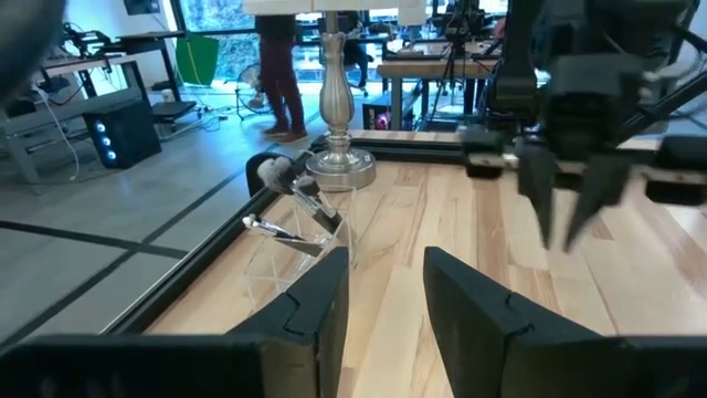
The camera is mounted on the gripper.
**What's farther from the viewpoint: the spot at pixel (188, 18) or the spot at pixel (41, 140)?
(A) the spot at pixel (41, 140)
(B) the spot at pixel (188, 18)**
B

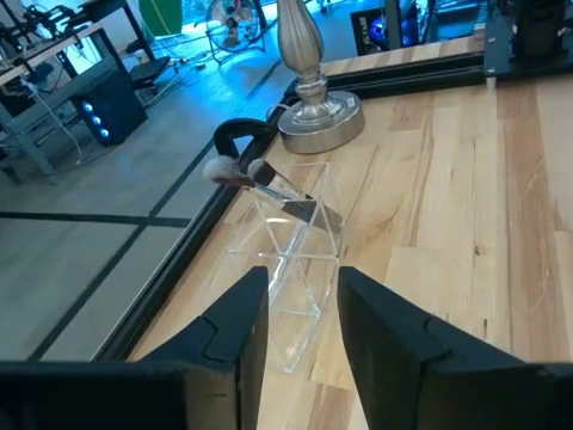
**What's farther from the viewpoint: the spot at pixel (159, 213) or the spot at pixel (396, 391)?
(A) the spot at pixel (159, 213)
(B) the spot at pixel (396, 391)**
A

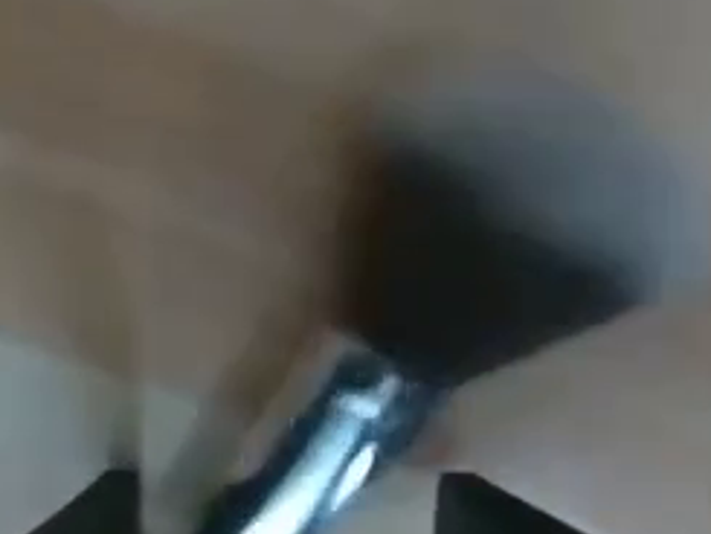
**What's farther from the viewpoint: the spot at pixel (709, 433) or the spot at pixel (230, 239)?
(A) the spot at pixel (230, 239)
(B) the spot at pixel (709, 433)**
B

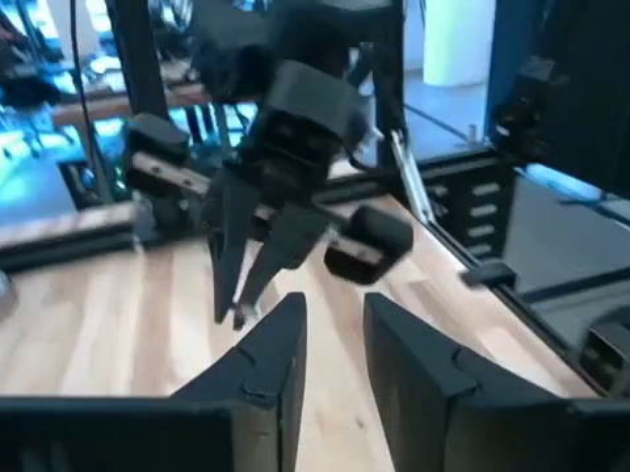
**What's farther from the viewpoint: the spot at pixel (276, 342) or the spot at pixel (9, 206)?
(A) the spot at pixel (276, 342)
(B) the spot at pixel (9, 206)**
B

